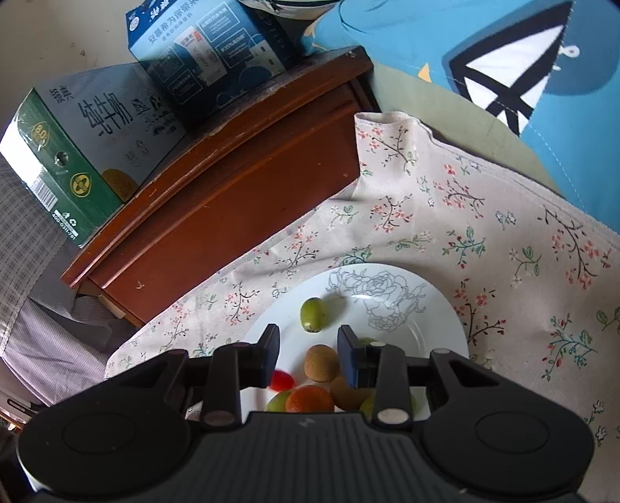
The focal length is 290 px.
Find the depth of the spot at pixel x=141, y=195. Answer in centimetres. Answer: 29
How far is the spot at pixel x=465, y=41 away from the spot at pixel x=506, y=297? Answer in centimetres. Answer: 18
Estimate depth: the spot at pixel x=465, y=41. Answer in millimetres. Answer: 121
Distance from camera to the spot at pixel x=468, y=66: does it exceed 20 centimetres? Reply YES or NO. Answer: NO
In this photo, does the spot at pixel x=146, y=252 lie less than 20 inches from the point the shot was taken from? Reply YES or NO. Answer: YES
